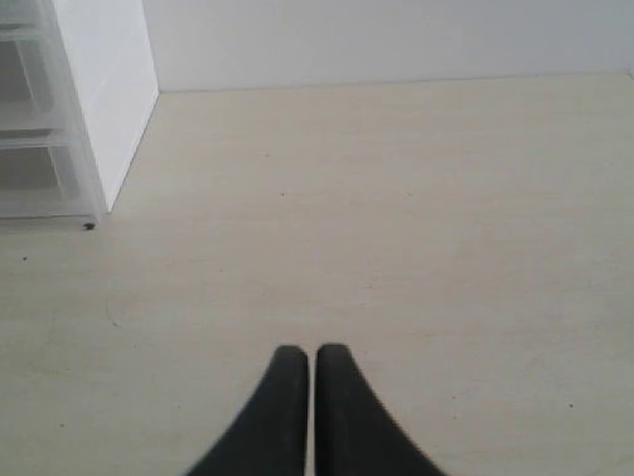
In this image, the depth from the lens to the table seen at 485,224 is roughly 45.6 cm.
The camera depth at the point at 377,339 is 36.7 cm.
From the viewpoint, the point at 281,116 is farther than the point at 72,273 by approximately 18.7 cm.
